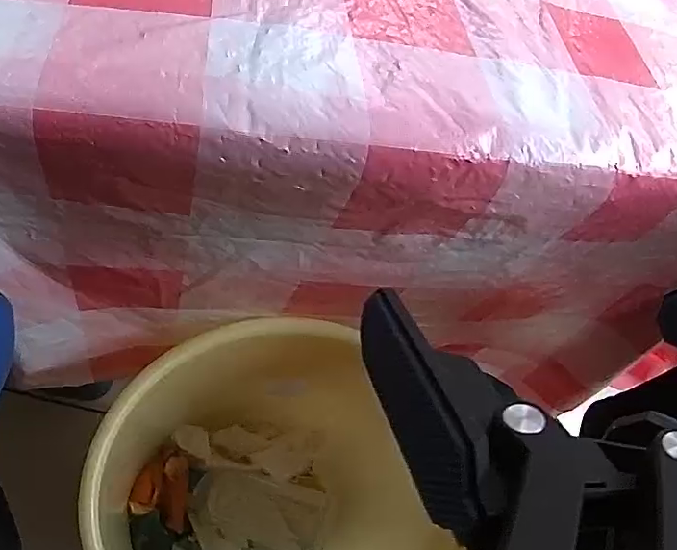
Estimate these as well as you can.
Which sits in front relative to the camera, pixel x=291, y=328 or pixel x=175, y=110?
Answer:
Pixel x=175, y=110 is in front.
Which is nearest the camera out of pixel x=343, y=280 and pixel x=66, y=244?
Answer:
That's pixel x=66, y=244.
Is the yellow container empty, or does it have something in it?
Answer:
It has some pale and orange scraps at the bottom.
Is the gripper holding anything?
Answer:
No, nothing can be seen held in the black gripper.
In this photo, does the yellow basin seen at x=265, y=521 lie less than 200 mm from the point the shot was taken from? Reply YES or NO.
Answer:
NO
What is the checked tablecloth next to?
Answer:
It hangs next to a round, pale yellow container on the floor.
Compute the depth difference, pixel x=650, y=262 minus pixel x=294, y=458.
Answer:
About -195 mm.
